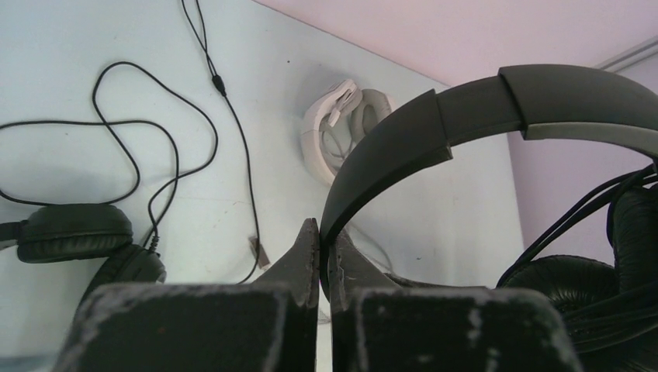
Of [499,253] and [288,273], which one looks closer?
[288,273]

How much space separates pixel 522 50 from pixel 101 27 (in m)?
0.81

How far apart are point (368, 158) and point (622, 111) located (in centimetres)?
5.9

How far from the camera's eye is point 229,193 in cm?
50.9

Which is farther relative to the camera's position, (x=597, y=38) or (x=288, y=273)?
(x=597, y=38)

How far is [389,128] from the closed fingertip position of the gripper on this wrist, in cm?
6.9

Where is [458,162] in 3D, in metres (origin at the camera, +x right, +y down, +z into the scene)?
(0.306, -0.059, 0.805)

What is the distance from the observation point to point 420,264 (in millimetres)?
662

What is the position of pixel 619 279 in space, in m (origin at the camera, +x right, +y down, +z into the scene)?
(0.126, 0.040, 0.144)

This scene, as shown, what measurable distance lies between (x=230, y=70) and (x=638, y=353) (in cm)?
58.4

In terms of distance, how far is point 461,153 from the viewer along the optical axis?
822 mm

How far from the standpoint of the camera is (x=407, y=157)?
82 millimetres

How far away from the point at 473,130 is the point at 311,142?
0.46 metres

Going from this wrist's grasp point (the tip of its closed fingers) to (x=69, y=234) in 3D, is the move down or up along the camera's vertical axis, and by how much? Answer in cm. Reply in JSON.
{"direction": "down", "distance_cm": 2.9}

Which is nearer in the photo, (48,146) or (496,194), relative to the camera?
(48,146)

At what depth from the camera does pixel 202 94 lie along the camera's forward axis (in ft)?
1.73

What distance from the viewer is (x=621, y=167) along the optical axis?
2.424ft

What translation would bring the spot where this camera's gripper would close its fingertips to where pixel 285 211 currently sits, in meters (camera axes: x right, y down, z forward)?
(-0.073, 0.022, 0.398)

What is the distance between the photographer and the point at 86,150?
430mm

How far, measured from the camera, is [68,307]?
381mm

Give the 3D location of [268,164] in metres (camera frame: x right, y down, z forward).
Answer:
(-0.105, -0.037, 0.554)

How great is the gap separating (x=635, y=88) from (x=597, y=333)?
0.12 meters

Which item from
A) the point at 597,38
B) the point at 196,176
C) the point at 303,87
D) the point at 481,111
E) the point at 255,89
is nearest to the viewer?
the point at 481,111

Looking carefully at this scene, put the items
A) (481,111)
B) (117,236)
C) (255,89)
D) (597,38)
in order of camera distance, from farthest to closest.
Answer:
1. (597,38)
2. (255,89)
3. (117,236)
4. (481,111)

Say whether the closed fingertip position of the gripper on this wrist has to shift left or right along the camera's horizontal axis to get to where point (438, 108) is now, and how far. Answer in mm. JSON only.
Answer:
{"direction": "right", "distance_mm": 29}

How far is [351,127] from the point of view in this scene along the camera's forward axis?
0.65 meters

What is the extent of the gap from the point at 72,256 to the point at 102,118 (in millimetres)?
204
